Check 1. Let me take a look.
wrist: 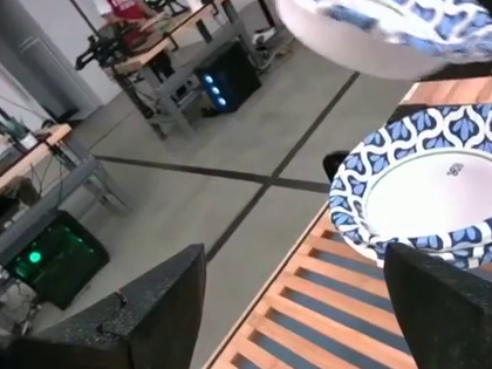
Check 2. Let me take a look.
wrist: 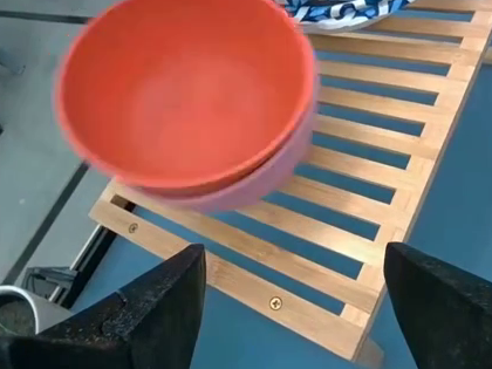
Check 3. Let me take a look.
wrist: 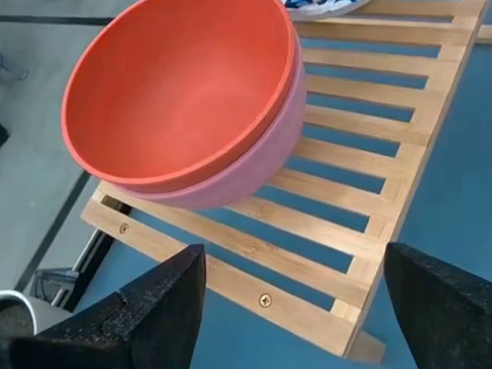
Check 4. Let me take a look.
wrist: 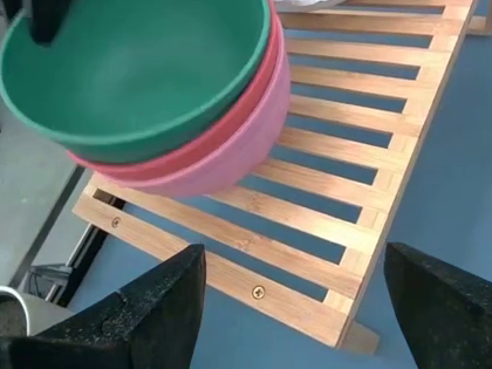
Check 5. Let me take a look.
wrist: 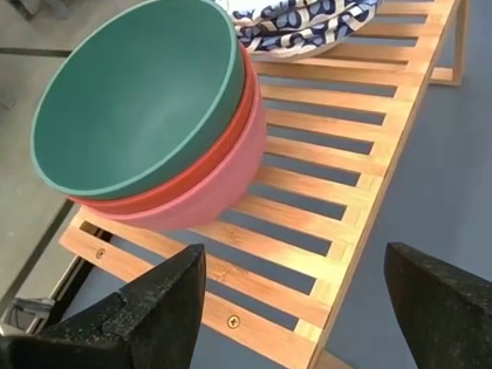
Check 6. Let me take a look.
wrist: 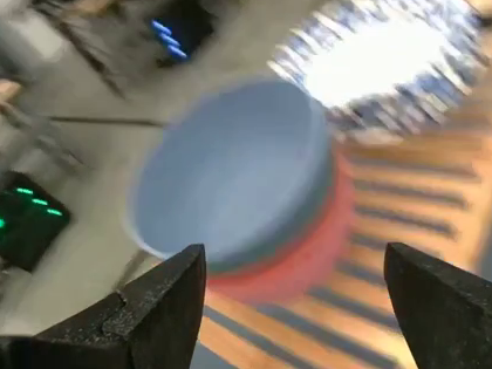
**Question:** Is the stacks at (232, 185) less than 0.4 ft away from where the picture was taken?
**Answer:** No.

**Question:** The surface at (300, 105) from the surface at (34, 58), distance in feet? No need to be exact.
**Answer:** 17

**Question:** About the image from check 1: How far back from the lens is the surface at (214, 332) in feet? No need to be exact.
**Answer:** 6

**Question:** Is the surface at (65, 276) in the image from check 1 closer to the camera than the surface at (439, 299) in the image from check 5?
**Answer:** No.

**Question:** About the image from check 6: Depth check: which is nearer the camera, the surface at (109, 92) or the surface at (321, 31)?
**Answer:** surface at (321, 31)

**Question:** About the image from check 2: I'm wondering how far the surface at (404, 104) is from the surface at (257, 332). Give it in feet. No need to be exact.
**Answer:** 1

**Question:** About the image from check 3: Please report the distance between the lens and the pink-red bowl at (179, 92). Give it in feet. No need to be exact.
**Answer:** 1

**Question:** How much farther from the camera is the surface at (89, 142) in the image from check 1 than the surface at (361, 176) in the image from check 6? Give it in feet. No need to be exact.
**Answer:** 16

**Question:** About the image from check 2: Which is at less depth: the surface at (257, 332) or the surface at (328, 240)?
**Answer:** surface at (328, 240)

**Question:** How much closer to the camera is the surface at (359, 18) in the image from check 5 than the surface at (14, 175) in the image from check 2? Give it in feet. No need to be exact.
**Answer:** 6

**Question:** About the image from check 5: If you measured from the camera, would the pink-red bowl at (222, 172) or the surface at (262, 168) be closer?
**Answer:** pink-red bowl at (222, 172)

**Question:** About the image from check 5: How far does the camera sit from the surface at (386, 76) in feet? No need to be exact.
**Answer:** 1

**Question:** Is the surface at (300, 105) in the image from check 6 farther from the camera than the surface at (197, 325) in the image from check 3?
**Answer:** Yes.

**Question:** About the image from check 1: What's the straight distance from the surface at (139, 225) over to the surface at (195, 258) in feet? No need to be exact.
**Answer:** 10

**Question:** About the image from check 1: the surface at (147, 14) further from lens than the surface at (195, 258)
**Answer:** Yes.

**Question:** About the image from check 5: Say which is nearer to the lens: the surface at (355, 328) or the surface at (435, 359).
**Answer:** surface at (435, 359)

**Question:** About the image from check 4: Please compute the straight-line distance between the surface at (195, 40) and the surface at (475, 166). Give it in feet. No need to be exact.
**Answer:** 1

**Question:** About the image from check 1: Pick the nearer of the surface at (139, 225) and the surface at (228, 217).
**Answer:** surface at (228, 217)

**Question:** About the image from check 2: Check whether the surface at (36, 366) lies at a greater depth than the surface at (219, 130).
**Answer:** No.

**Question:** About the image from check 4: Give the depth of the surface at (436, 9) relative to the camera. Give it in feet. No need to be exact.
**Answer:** 1

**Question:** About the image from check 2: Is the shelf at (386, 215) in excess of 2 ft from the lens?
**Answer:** No.

